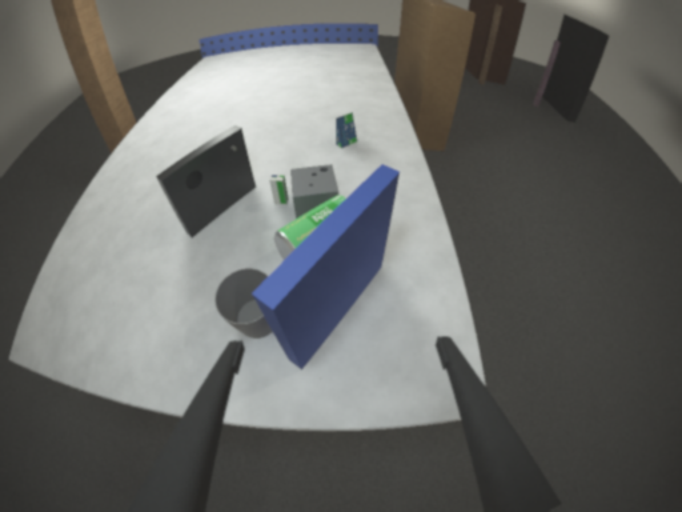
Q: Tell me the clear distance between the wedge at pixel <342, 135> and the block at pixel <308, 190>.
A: 12.9 centimeters
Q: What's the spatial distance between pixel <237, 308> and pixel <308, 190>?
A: 19.7 centimeters
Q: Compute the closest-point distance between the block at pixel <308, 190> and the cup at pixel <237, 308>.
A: 13.4 centimeters
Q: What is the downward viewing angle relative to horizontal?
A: 54 deg
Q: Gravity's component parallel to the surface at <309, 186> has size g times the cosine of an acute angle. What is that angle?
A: 90 deg
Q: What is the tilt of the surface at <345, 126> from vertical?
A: 16 deg
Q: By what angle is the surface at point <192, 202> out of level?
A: 90 deg
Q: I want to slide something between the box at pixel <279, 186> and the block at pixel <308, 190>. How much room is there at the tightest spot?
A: 0.9 centimeters
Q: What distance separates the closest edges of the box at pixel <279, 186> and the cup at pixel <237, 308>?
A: 17.0 centimeters
